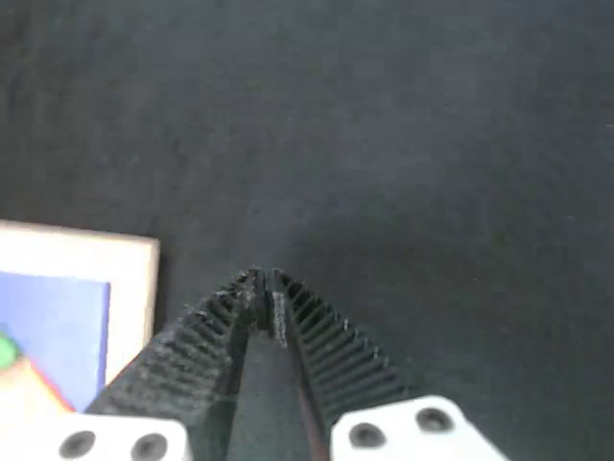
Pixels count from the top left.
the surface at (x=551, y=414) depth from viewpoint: 14.4 cm
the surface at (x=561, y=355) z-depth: 14.2 cm
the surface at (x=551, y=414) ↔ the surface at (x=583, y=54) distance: 11.5 cm
